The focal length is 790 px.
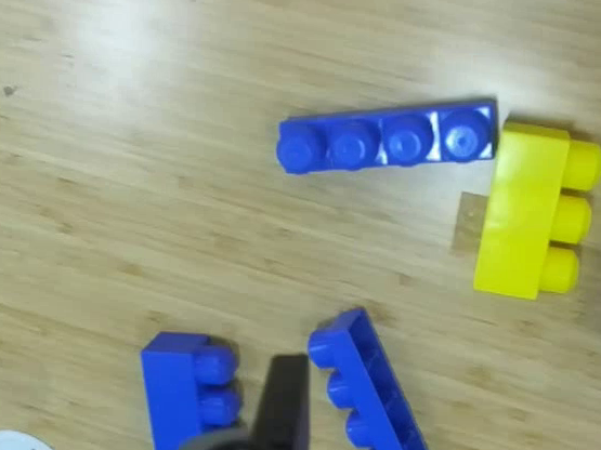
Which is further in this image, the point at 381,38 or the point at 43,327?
the point at 43,327

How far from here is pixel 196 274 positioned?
22.27 inches

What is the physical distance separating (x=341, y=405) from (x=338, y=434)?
51 millimetres

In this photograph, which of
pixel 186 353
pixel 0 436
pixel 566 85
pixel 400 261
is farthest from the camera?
pixel 0 436

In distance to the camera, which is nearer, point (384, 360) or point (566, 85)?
point (566, 85)

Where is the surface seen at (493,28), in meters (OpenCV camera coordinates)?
(0.109, -0.111, 0.451)

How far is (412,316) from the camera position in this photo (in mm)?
522

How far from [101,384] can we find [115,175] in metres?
0.171

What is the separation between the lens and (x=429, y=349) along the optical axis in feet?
1.727

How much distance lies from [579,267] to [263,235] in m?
0.207

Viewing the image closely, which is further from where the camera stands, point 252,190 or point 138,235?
point 138,235

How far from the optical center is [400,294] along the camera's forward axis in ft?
1.705

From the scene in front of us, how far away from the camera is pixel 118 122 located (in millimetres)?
549

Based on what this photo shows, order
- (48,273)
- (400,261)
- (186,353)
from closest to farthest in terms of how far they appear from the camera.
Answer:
(400,261), (186,353), (48,273)

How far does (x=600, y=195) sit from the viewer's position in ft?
1.501

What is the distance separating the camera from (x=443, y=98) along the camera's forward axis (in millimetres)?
472

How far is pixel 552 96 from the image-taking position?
0.451 meters

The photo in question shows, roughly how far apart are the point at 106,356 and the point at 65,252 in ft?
0.277

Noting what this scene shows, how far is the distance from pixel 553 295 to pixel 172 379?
268 millimetres

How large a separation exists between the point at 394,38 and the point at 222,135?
129 mm

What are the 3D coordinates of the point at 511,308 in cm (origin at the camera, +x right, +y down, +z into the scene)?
(13.6, 5.4, 49.8)

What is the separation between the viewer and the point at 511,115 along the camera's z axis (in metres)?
0.462

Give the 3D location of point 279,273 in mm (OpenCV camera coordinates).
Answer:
(-13, 33, 545)
